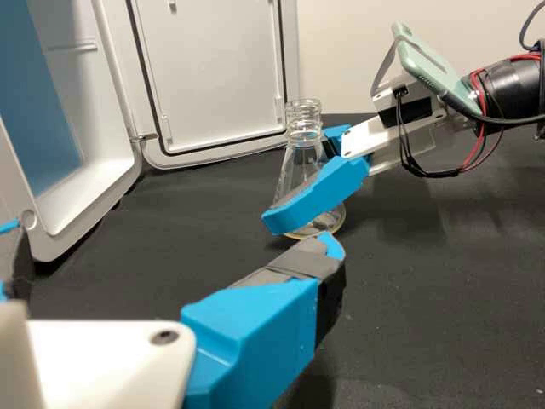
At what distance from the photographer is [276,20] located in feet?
1.859

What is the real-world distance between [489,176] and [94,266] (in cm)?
47.3

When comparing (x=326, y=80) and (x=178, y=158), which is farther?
(x=326, y=80)

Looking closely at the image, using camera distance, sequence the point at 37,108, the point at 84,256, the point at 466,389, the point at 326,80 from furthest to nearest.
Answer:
the point at 326,80 → the point at 37,108 → the point at 84,256 → the point at 466,389

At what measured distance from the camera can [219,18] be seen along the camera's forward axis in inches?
21.32

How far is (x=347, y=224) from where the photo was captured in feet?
1.356

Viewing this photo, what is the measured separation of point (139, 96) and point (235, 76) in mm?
144

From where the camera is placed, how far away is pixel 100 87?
52.3 centimetres

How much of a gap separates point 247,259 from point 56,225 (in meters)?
0.206

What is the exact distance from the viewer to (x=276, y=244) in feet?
1.285

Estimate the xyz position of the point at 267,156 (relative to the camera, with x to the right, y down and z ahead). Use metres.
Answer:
(-0.005, -0.082, 0.630)

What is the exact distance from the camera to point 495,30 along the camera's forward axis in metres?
0.681

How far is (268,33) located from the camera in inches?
22.54

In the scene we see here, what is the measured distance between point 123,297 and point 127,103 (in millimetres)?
311

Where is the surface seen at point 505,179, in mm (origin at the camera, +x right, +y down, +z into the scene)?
(291, -33, 479)

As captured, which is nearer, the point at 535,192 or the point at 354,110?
the point at 535,192

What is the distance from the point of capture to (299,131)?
0.366 meters

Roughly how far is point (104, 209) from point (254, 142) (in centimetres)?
26.2

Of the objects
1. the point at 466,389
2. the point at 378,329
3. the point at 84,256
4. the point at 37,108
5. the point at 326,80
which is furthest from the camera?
the point at 326,80

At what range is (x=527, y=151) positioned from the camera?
550mm

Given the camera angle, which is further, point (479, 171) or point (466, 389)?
point (479, 171)

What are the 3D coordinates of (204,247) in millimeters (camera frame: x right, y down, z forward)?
(-69, 44, 397)

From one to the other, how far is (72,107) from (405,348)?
0.510 metres
